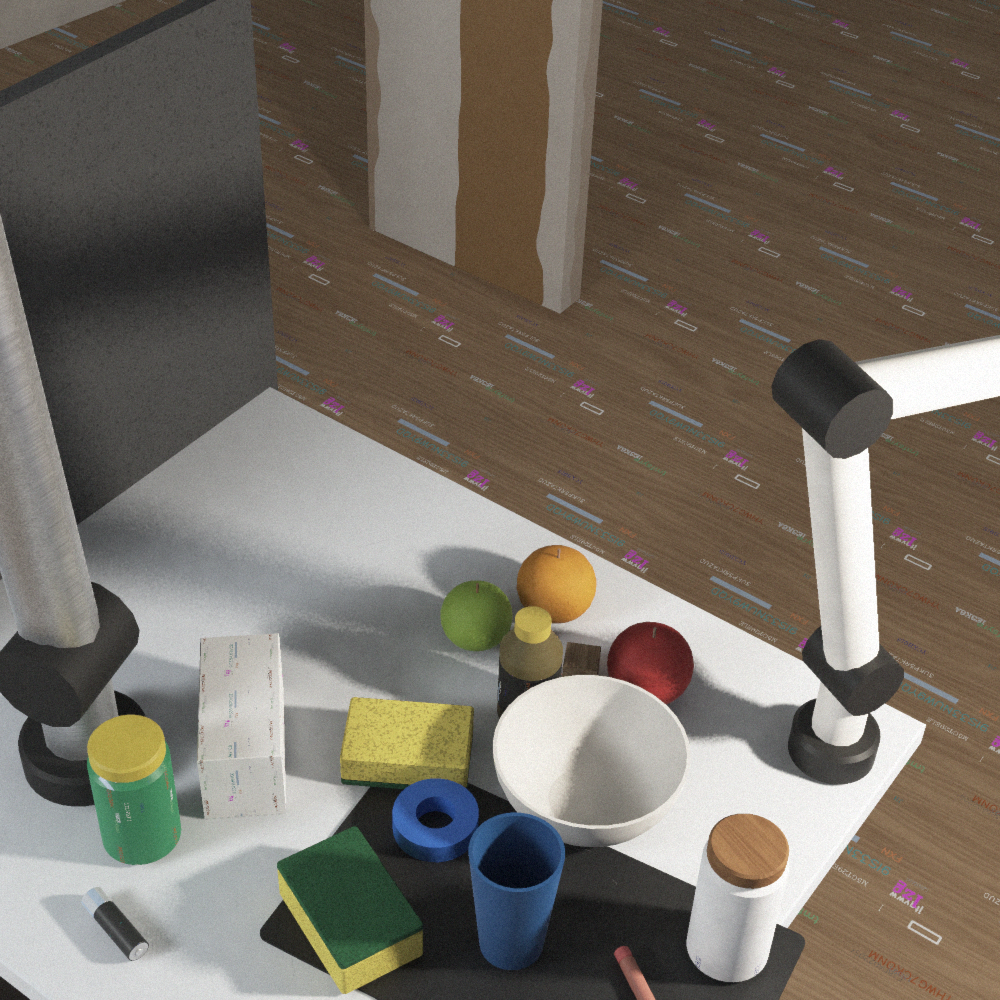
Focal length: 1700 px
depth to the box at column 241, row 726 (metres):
1.4
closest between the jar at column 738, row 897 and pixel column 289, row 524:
jar at column 738, row 897
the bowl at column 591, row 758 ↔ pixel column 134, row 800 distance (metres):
0.4
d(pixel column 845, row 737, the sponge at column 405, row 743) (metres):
0.4
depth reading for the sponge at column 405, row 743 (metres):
1.4
